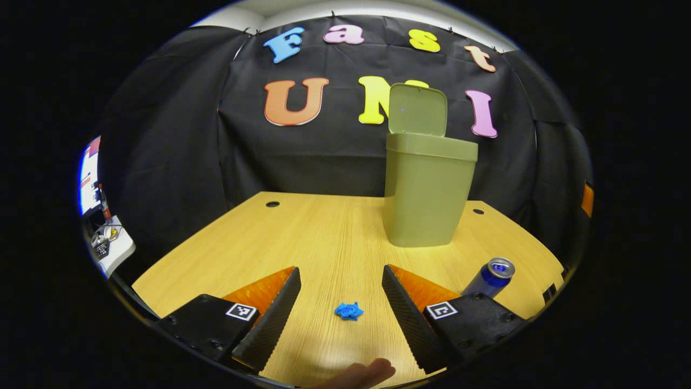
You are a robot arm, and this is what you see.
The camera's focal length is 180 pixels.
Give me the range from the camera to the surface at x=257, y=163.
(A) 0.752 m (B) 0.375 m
(A) 0.752 m
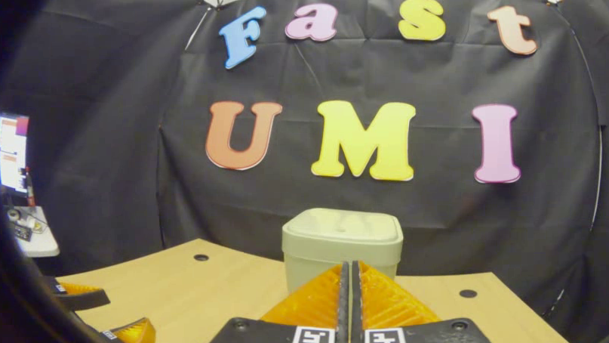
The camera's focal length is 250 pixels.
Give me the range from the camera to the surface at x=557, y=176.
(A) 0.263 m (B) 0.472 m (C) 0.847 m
(B) 0.472 m
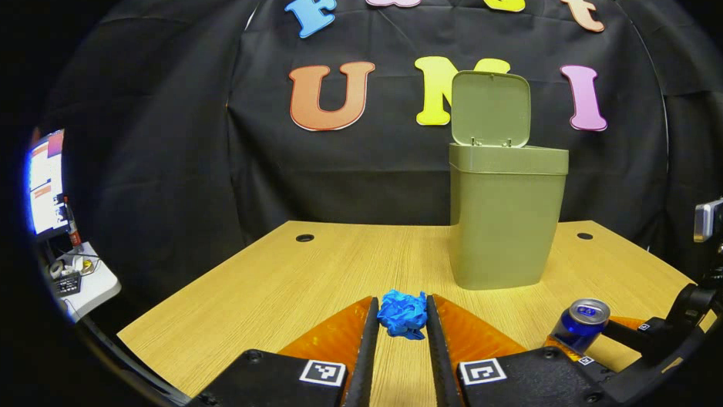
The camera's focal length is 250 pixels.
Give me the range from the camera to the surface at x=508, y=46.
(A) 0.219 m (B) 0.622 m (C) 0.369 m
(B) 0.622 m
